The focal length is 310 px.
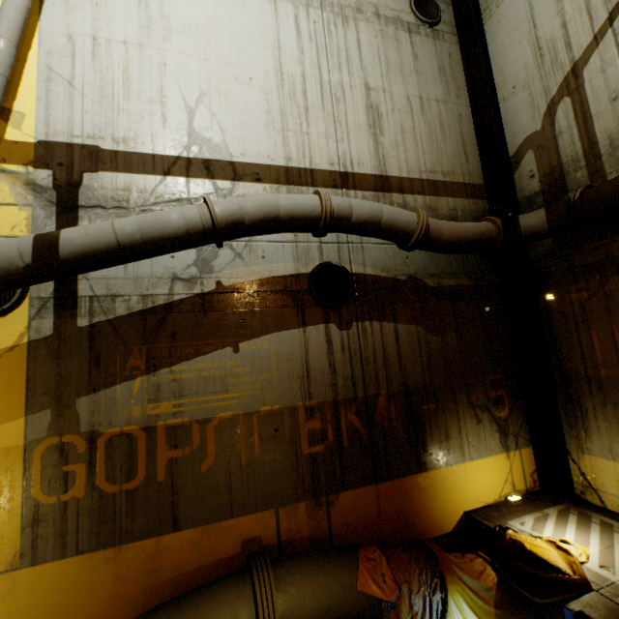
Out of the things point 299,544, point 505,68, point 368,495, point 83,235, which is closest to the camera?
point 83,235

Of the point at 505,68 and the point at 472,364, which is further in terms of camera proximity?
the point at 505,68

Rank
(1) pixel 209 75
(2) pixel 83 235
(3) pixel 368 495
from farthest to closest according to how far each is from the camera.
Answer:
(1) pixel 209 75 > (3) pixel 368 495 > (2) pixel 83 235

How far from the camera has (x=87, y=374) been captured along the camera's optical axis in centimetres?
411

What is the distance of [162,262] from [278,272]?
173cm

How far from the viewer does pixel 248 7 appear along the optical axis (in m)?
5.74

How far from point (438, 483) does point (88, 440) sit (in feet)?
17.7

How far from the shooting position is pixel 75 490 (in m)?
3.88

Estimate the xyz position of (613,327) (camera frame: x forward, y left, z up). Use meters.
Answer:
(4.86, -4.78, -0.28)

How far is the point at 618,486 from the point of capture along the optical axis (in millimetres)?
4895

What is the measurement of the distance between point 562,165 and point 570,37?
2095mm

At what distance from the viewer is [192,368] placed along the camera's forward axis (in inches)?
177

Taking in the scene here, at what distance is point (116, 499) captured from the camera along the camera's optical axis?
398 cm

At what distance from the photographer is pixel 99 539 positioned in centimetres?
386

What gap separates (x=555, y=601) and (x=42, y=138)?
9068mm

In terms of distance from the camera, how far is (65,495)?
12.6 feet

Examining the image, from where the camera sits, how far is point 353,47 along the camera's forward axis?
6309 millimetres

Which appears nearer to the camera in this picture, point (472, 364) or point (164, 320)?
point (164, 320)

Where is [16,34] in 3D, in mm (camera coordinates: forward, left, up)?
(4102, 3877, 3647)

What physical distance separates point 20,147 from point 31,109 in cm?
61

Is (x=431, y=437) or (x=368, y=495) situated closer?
(x=368, y=495)

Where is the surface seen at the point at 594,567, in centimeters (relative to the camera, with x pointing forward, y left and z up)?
(384, -353, -319)

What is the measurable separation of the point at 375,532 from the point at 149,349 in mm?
4447
